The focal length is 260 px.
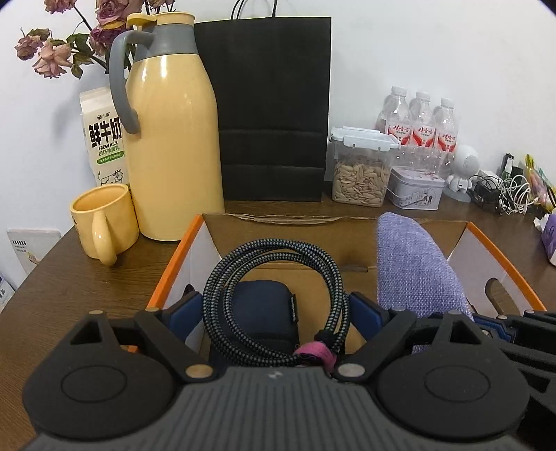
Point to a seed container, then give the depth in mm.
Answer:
(362, 169), 413 mm

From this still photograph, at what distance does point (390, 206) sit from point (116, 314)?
46.4 centimetres

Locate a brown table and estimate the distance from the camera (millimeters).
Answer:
(68,284), 254 millimeters

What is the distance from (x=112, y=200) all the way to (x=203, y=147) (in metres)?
0.169

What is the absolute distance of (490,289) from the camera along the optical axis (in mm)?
208

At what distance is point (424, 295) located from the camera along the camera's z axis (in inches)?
5.94

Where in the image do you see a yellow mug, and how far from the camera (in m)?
(104, 221), 0.262 m

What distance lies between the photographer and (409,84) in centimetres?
43.8

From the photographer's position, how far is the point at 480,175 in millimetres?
485

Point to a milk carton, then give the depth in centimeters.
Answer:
(104, 139), 34.4 centimeters

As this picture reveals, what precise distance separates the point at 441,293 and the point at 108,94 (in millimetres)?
518

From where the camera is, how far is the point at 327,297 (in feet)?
0.852

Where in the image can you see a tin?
[415, 187]

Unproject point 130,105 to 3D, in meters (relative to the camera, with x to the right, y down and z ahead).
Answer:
(-0.172, -0.148, 0.243)

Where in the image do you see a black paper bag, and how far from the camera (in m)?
(271, 111), 0.388 m

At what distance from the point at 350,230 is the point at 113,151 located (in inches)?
15.44

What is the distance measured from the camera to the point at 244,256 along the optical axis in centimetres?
16.0

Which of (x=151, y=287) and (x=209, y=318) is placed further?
(x=151, y=287)

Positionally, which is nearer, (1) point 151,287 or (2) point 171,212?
(1) point 151,287

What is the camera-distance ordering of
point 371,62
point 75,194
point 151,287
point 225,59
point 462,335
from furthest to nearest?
1. point 75,194
2. point 371,62
3. point 225,59
4. point 151,287
5. point 462,335

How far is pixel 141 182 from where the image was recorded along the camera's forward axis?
0.299 meters

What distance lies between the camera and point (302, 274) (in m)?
0.288

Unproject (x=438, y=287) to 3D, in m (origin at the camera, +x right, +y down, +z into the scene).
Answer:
(0.105, 0.037, 0.142)
